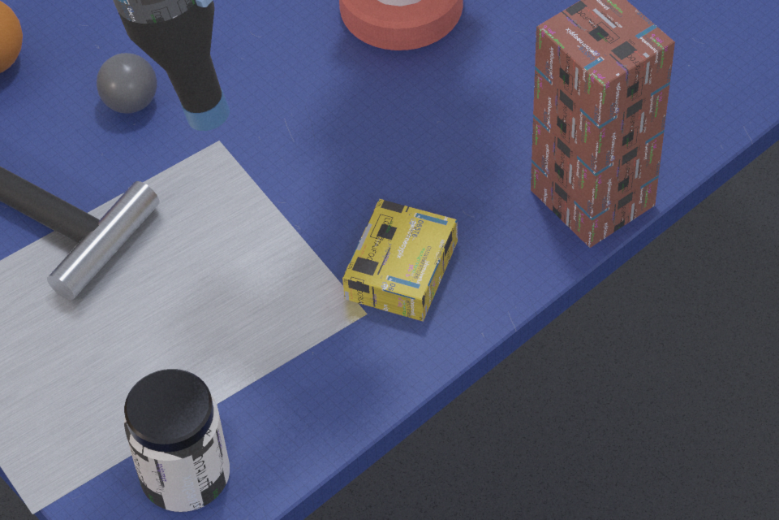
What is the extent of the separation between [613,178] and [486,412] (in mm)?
762

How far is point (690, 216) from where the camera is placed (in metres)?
2.340

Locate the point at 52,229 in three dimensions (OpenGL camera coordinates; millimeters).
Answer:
(-271, 24, -1541)

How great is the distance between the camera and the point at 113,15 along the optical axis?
1688mm

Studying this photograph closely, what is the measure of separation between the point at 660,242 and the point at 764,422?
27.2 cm

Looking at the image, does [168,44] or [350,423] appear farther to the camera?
[350,423]

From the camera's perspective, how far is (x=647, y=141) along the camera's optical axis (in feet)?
4.790

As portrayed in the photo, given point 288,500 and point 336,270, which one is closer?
point 288,500

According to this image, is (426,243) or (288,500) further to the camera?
(426,243)

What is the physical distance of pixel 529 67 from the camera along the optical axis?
64.30 inches

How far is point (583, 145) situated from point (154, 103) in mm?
397

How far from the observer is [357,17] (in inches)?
64.30

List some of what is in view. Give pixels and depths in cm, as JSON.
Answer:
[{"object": "jar", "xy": [176, 439], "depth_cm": 131.6}, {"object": "ball", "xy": [126, 83], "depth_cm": 158.2}]

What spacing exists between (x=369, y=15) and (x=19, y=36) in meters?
0.298

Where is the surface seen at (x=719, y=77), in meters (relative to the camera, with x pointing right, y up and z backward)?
(0.278, 0.154, -1.619)

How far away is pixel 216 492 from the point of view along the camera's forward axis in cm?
138.9

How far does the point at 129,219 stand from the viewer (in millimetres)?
1526

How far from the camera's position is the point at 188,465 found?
1.339 m
